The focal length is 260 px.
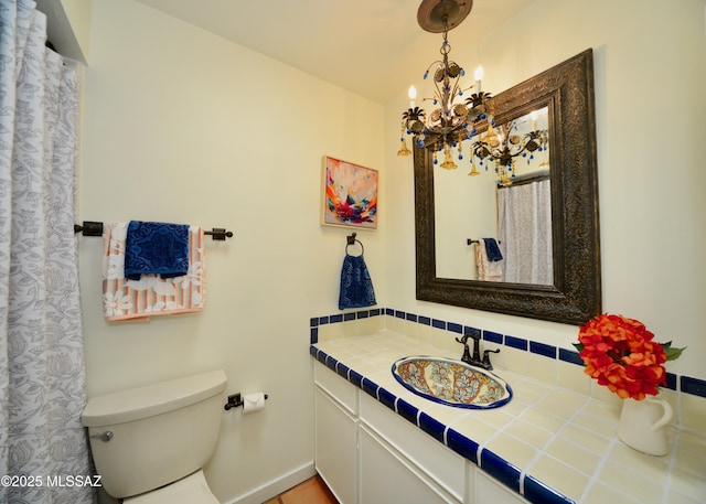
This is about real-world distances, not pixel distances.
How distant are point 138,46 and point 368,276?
1.55 m

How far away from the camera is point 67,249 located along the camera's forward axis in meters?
0.92

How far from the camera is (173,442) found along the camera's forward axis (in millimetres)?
1004

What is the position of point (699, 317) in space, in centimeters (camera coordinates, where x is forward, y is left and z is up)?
(77, -102, -19)

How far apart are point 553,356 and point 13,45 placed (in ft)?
6.53

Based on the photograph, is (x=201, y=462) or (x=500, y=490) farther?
(x=201, y=462)

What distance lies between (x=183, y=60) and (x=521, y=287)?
1857 millimetres

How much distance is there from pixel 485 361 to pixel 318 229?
1105mm

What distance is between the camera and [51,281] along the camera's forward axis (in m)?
0.89

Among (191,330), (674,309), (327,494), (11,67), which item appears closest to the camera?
(11,67)

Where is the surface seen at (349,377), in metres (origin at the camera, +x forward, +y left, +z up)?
(1.18, 0.02, -0.57)

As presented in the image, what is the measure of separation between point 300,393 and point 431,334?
2.71 ft

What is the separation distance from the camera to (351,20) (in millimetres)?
1194

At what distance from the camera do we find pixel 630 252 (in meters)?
0.88

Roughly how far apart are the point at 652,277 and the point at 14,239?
6.37ft

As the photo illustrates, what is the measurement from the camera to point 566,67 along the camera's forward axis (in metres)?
1.01

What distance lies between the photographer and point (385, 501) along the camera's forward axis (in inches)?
40.2

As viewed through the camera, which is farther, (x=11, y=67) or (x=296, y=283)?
(x=296, y=283)

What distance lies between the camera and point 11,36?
673 millimetres

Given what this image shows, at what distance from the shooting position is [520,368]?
1.15m

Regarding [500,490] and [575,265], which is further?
[575,265]

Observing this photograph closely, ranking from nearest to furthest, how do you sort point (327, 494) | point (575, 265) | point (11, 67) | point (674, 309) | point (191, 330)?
point (11, 67) → point (674, 309) → point (575, 265) → point (191, 330) → point (327, 494)

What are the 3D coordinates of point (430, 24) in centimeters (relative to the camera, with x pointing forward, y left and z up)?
(107, -32, 93)
